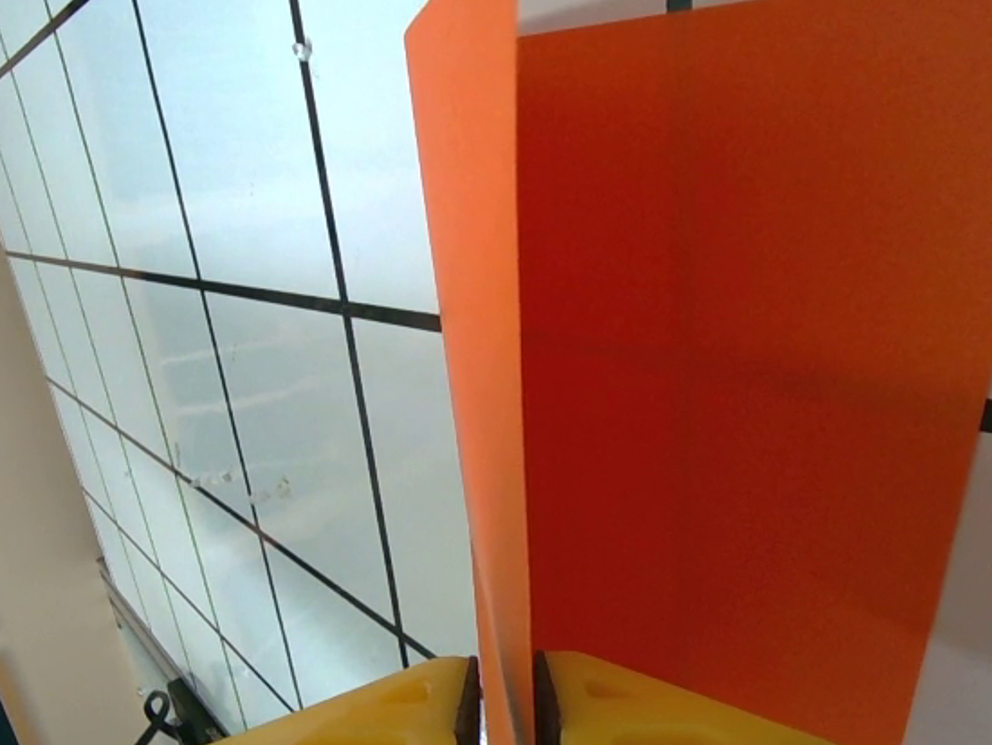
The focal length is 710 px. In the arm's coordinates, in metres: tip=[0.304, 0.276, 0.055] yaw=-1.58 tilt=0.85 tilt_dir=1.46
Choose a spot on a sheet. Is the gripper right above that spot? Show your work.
Sheet: pixel (745, 383)
Going straight down, the gripper lands at: (693, 568)
Gap right in the picture ≈ 0.007 m
Gap up in the picture ≈ 0.034 m
Picture right, in the arm's axes = (cos(yaw), sin(yaw)) = (cos(-1.58), sin(-1.58)) = (-0.009, -1.000)
Picture up, in the arm's axes = (-sin(yaw), cos(yaw)) = (1.000, -0.009)
Move = gap right × picture right + gap up × picture up = 0.007 × (-0.009, -1.000) + 0.034 × (1.000, -0.009) = (0.034, -0.007) m
Target = tip + move = (0.304, 0.276) + (0.034, -0.007) = (0.338, 0.269) m
Distance to move = √(0.034² + (-0.007)²) = 0.035 m
Lined up (within 0.02 m)? 0.035 ≥ 0.02, so no
